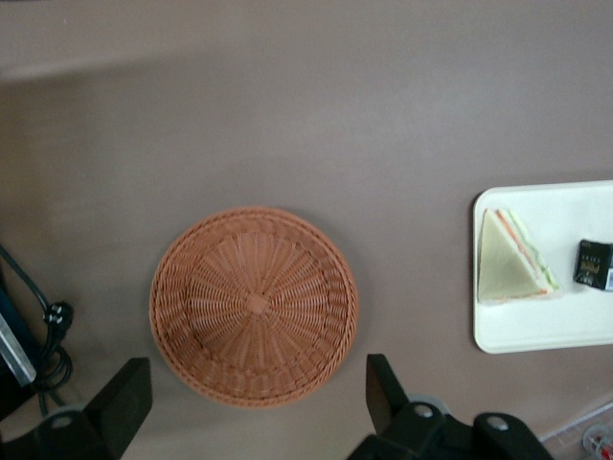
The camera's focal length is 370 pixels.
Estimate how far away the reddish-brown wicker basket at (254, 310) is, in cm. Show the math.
True size ≈ 28.9 cm
Edges: (150, 307), (357, 307)
Size in pixels = 357 − 150 = 207 px
Depth = focal length × true size ÷ size in pixels = 370 × 28.9 ÷ 207 = 51.7 cm
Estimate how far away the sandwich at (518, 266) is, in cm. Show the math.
True size ≈ 12.8 cm
Edges: (518, 218), (518, 297)
Size in pixels = 297 − 218 = 79 px
Depth = focal length × true size ÷ size in pixels = 370 × 12.8 ÷ 79 = 59.9 cm
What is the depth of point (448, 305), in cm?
59.5
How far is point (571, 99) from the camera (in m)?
0.562
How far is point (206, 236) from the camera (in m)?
0.526
